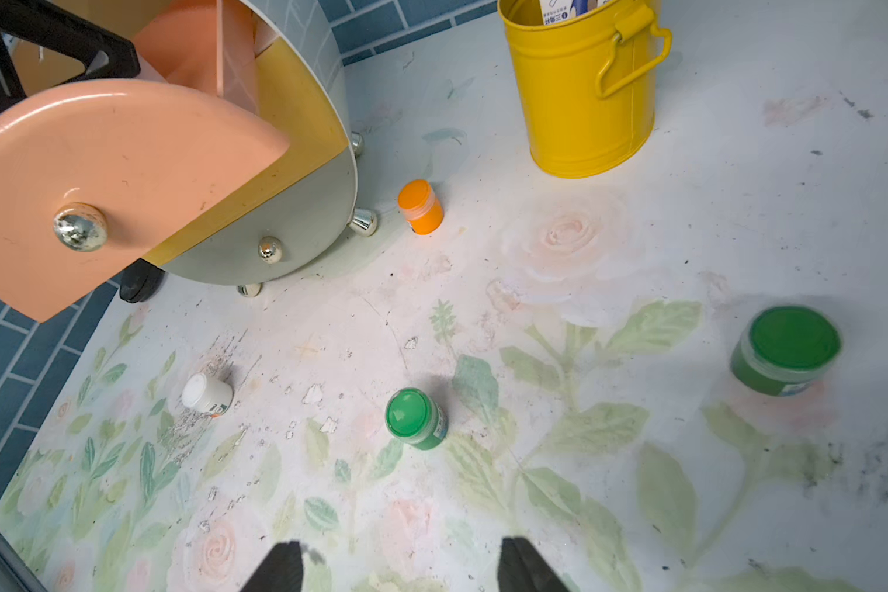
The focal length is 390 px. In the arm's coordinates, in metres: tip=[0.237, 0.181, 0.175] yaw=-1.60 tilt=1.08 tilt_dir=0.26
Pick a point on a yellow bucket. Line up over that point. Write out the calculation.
Yellow bucket: at (584, 63)
Spot straight below the gripper: (531, 575)
Gap right in the image: about 0.095 m
Gap up in the image: about 0.252 m
Image right, in the arm's axes = (cos(yaw), sin(yaw)) = (cos(-1.60), sin(-1.60)) = (-0.029, -1.000)
Image up, in the arm's axes = (-sin(yaw), cos(yaw)) = (1.000, -0.029)
Move = gap right * image right + gap up * image up = 0.095 * (-0.029, -1.000) + 0.252 * (1.000, -0.029) = (0.249, -0.102) m
Goal = tip + move = (0.237, 0.181) + (0.249, -0.102) = (0.486, 0.079) m
Length of the move = sqrt(0.249^2 + (-0.102)^2) = 0.269 m
Lined up already (within 0.02 m)? 0.269 >= 0.02, so no
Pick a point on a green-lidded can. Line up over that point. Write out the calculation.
Green-lidded can: at (790, 343)
Spot straight below the gripper: (531, 575)
Gap right in the image: about 0.141 m
Gap up in the image: about 0.086 m
Image right, in the arm's axes = (cos(yaw), sin(yaw)) = (cos(-1.60), sin(-1.60)) = (-0.029, -1.000)
Image up, in the arm's axes = (-sin(yaw), cos(yaw)) = (1.000, -0.029)
Move = gap right * image right + gap up * image up = 0.141 * (-0.029, -1.000) + 0.086 * (1.000, -0.029) = (0.082, -0.143) m
Goal = tip + move = (0.237, 0.181) + (0.082, -0.143) = (0.319, 0.038) m
Length of the move = sqrt(0.082^2 + (-0.143)^2) = 0.165 m
Lined up already (within 0.02 m)? 0.165 >= 0.02, so no
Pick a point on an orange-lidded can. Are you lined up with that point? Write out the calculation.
Orange-lidded can: at (420, 207)
Spot straight below the gripper: (531, 575)
Gap right in the image: about -0.042 m
Gap up in the image: about 0.259 m
Image right, in the arm's axes = (cos(yaw), sin(yaw)) = (cos(-1.60), sin(-1.60)) = (-0.029, -1.000)
Image up, in the arm's axes = (-sin(yaw), cos(yaw)) = (1.000, -0.029)
Move = gap right * image right + gap up * image up = -0.042 * (-0.029, -1.000) + 0.259 * (1.000, -0.029) = (0.260, 0.034) m
Goal = tip + move = (0.237, 0.181) + (0.260, 0.034) = (0.497, 0.215) m
Length of the move = sqrt(0.260^2 + 0.034^2) = 0.262 m
Lined up (within 0.02 m)? 0.262 >= 0.02, so no
